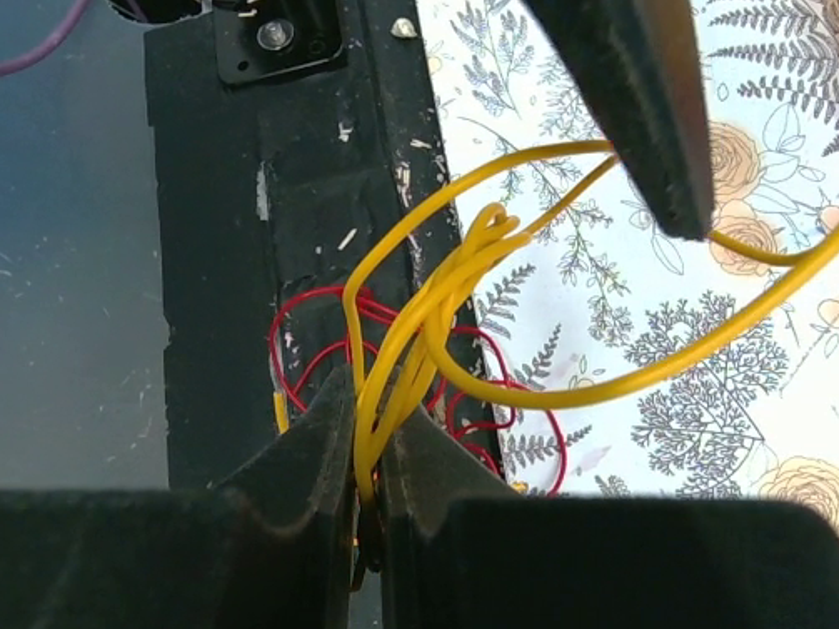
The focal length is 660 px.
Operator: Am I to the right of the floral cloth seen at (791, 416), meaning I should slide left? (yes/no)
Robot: no
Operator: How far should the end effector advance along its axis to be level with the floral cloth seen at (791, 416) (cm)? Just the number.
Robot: 4.4
